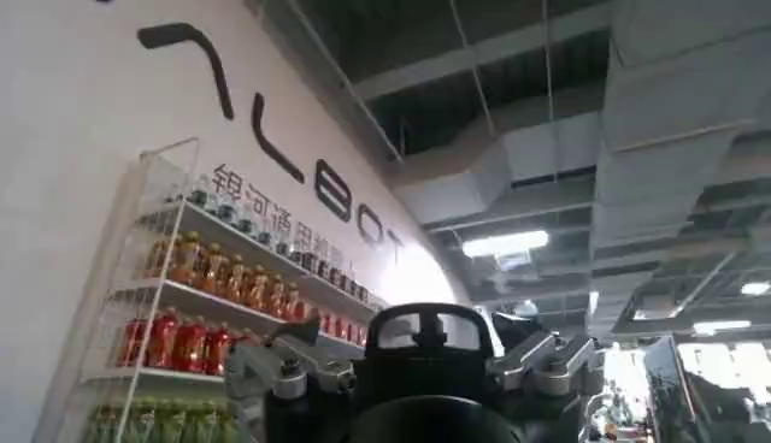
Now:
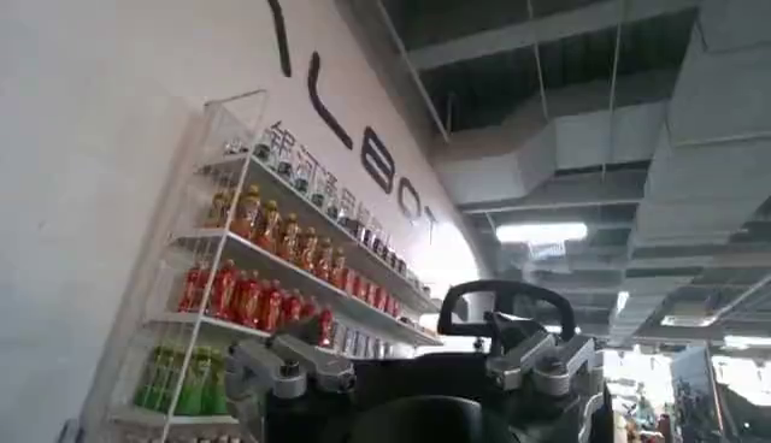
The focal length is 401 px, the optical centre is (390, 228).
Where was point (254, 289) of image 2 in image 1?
[199, 334]
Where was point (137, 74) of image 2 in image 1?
[65, 132]
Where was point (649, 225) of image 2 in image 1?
[605, 226]
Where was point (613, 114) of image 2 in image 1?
[555, 126]
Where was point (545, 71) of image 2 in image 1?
[488, 91]
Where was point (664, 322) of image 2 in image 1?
[636, 317]
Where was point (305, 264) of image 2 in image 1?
[254, 303]
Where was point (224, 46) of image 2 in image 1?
[159, 96]
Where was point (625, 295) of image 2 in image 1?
[596, 295]
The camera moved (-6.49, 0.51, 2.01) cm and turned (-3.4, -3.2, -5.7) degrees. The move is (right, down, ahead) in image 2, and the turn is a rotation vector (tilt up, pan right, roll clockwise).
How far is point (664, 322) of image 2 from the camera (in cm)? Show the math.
Match in image 1: (636, 317)
Lens distortion: small
With the camera's turn undone = (636, 317) rotated by (3.4, 3.2, 5.7) degrees = (655, 321)
Parallax in x = 655 - 664 = -9 px, too small to triangulate
Depth by eye ~ 272.3 cm
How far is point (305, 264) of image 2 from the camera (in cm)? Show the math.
Match in image 1: (254, 303)
Lens distortion: small
With the camera's turn undone = (254, 303) rotated by (3.4, 3.2, 5.7) degrees = (274, 265)
Parallax in x = 274 - 305 = -31 px
Pixels from centre = 274 - 390 = -116 px
Depth = (focal length * move right - pixels from centre * move ahead) / parallax = (401 * (-6.49) - (-116) * 2.01) / (-31) = (-2602.49 - (-233.16)) / (-31) = -2369.33 / (-31) = 76.4 cm
